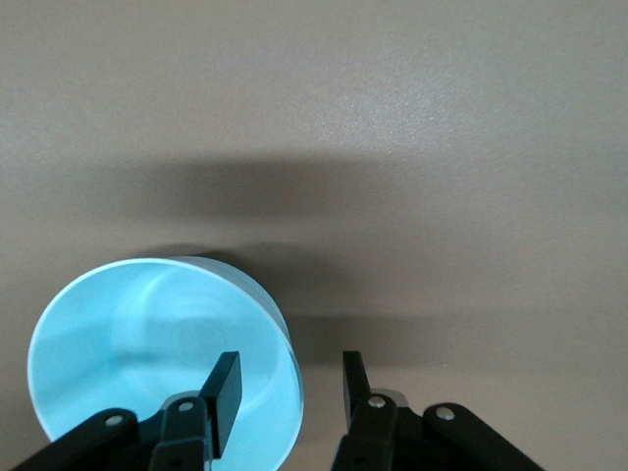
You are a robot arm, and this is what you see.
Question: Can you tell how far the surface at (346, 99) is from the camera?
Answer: 7 inches.

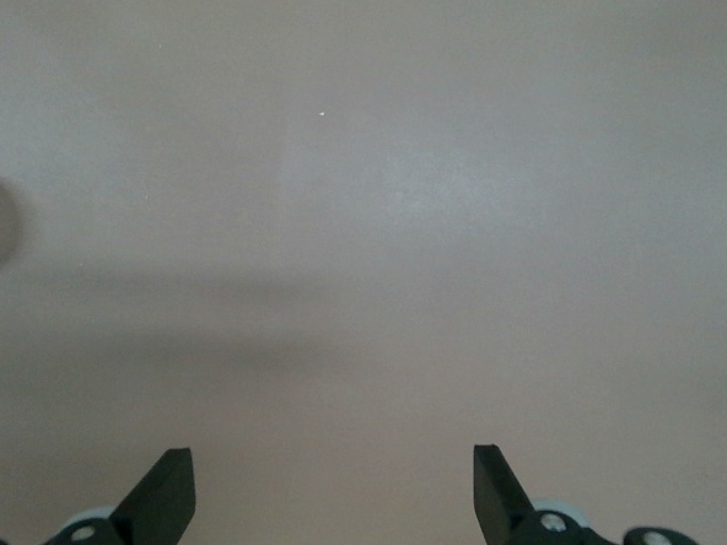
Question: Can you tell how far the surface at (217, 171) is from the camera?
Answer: 22 inches.

